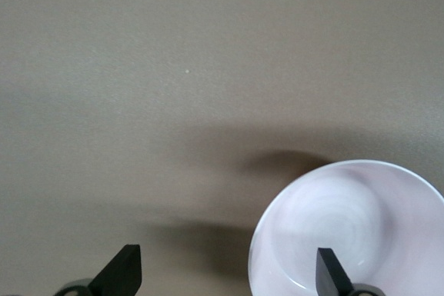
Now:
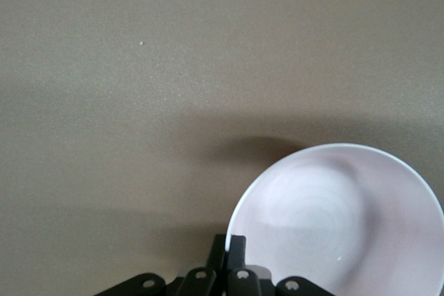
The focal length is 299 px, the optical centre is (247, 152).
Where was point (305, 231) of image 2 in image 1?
[327, 234]
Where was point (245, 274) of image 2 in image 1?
on the gripper
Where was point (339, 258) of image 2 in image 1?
[358, 260]
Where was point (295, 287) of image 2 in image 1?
on the gripper
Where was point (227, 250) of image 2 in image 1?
on the gripper
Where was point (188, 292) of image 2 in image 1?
on the gripper
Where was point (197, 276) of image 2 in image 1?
on the gripper
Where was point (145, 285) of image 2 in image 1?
on the gripper
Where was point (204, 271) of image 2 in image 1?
on the gripper
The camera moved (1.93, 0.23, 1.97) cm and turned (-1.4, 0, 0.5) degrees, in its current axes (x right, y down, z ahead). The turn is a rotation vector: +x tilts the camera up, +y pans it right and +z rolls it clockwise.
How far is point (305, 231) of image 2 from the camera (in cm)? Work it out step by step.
Match in image 1: (327, 234)
Lens distortion: small
Corrected for the turn = (327, 234) rotated by (1.4, 0, -0.5) degrees = (327, 226)
Disparity in x = 327 - 305 = 22 px
Pixels from centre = 327 - 247 = 80 px
Depth = (focal length × move right - pixels from centre × move ahead) / disparity = (299 × 1.93 - 80 × 1.97) / 22 = (577.07 - 157.6) / 22 = 419.47 / 22 = 19.1 cm
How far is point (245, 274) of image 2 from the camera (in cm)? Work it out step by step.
Match in image 1: it moves with the camera, so can't triangulate
Depth ≈ 12.0 cm
